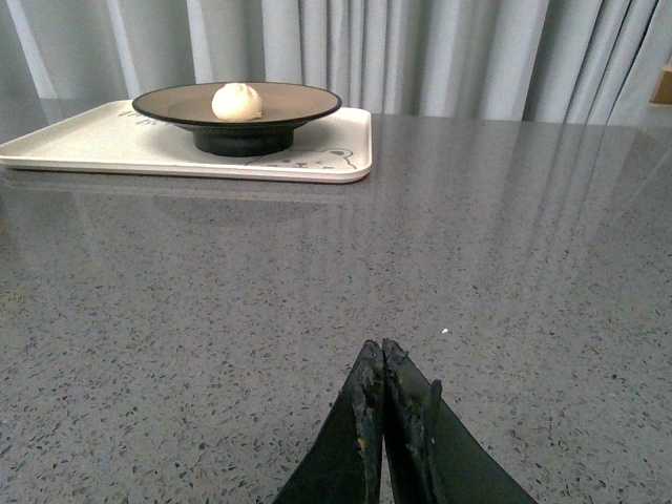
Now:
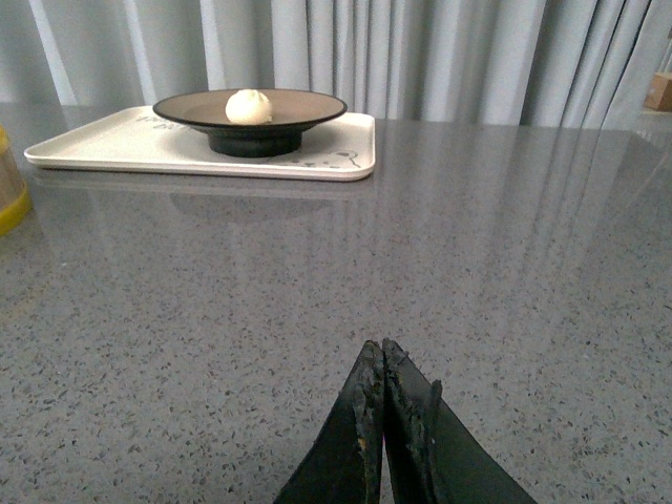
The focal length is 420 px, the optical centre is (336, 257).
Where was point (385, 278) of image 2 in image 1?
[384, 297]
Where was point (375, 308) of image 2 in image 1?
[373, 334]
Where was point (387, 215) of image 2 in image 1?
[386, 222]
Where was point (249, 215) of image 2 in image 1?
[235, 223]
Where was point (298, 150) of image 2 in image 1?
[289, 149]
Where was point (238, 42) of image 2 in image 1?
[227, 33]
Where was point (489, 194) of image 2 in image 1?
[494, 198]
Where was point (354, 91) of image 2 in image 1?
[349, 85]
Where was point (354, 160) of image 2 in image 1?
[349, 159]
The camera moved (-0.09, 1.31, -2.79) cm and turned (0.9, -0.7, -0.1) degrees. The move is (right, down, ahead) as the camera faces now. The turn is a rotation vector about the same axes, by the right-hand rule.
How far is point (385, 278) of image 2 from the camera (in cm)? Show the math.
Same point in image 1: (384, 297)
Lens distortion: small
Corrected for the turn = (384, 297) rotated by (-0.9, 0.7, 0.1) degrees = (389, 304)
Disparity in y = 304 - 278 = 26 px
Pixels from centre = 304 - 257 = 47 px
Depth = (focal length * move down - pixels from centre * move ahead) / disparity = (420 * 1.31 - 47 * (-2.79)) / 26 = (550.2 - (-131.13)) / 26 = 681.33 / 26 = 26.2 cm
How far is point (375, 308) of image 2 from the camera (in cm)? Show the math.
Same point in image 1: (373, 334)
Lens distortion: small
Corrected for the turn = (373, 334) rotated by (-0.9, 0.7, 0.1) degrees = (378, 341)
Disparity in y = 341 - 308 = 33 px
Pixels from centre = 341 - 257 = 84 px
Depth = (focal length * move down - pixels from centre * move ahead) / disparity = (420 * 1.31 - 84 * (-2.79)) / 33 = (550.2 - (-234.36)) / 33 = 784.56 / 33 = 23.8 cm
